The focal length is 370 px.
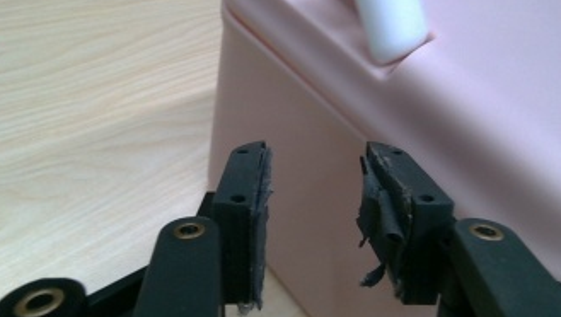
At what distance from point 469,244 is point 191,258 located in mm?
49

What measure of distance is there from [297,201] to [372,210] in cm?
7.0

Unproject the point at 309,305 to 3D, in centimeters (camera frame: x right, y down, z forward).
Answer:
(1.5, 7.6, 19.0)

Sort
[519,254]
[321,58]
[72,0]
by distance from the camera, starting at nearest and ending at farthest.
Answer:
[519,254], [321,58], [72,0]

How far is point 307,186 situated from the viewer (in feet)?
0.451

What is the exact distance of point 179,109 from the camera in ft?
0.898

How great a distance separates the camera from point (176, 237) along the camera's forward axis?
0.226 ft

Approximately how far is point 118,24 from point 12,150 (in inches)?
5.91

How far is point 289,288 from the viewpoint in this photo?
0.657 feet

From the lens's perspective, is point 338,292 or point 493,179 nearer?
point 493,179

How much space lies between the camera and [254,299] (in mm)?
82

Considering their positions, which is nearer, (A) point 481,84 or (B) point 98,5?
(A) point 481,84

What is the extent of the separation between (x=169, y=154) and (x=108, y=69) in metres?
0.095

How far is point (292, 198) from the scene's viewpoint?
0.513 feet

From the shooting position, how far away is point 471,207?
0.082 m

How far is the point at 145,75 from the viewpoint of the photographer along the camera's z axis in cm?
28.8

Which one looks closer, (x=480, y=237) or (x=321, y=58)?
(x=480, y=237)

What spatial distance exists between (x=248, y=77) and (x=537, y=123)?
94 mm

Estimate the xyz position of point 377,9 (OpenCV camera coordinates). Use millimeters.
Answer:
(25, -39, 95)

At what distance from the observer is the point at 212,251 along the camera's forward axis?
65 mm

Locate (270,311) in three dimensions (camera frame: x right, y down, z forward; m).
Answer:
(-0.005, 0.081, 0.196)

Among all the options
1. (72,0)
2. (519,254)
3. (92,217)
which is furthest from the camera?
(72,0)

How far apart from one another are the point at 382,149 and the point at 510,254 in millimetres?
35
